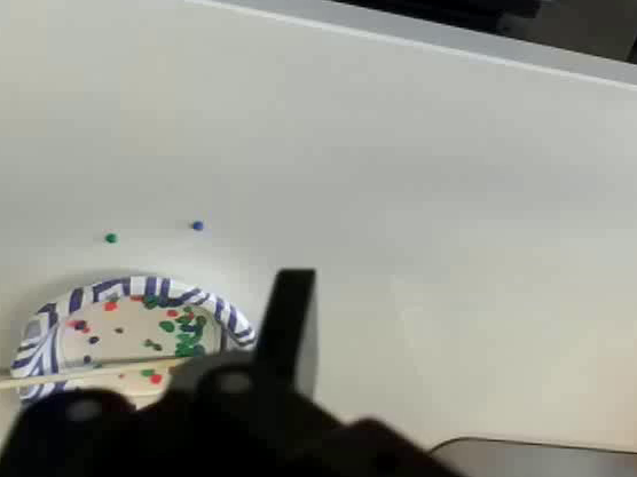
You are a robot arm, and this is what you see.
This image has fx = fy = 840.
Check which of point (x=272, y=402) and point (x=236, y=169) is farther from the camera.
Point (x=236, y=169).
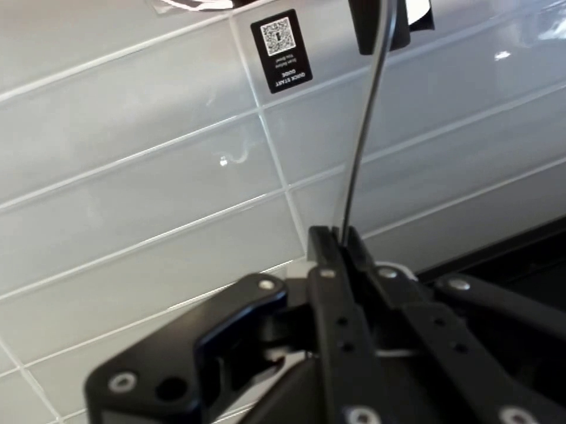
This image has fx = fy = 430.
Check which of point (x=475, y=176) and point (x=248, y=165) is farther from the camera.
Point (x=475, y=176).
